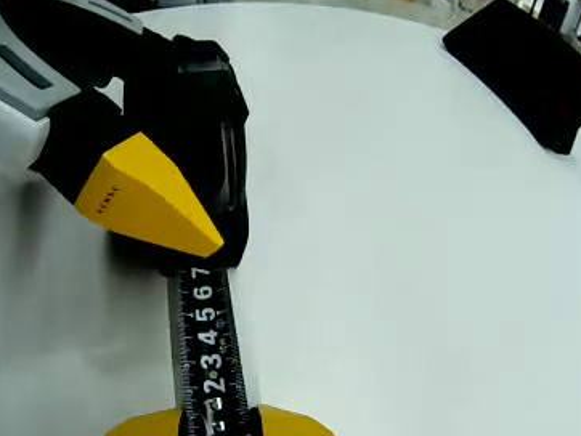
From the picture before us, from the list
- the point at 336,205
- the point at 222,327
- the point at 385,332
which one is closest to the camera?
the point at 222,327

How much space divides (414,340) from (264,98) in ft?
0.659

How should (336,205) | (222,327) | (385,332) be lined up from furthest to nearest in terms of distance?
(336,205) > (385,332) > (222,327)

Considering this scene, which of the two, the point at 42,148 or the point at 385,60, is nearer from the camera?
the point at 42,148

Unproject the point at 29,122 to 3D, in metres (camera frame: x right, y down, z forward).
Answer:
(-0.072, -0.029, 0.073)

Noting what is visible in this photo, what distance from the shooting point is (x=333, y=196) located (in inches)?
7.91

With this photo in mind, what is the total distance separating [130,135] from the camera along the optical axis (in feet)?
0.320

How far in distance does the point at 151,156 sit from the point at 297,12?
1.334ft

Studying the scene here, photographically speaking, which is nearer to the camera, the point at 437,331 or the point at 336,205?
the point at 437,331

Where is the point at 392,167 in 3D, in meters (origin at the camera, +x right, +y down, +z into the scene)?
(0.070, -0.034, 0.224)

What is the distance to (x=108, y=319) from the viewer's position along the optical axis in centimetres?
13.5

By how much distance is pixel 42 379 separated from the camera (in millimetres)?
110

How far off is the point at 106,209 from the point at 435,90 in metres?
0.327

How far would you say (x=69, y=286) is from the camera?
141mm

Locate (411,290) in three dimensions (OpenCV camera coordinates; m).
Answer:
(0.065, 0.037, 0.169)

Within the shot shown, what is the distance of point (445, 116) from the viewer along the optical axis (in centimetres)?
28.1

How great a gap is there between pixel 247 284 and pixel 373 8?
333.5cm

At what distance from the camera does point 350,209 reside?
0.645 ft

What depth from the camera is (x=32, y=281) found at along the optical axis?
13.8 centimetres

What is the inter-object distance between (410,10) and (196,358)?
381.7 centimetres

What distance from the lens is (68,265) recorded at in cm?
14.7

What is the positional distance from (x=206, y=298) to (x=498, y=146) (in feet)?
0.948

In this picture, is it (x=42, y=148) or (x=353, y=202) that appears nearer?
(x=42, y=148)
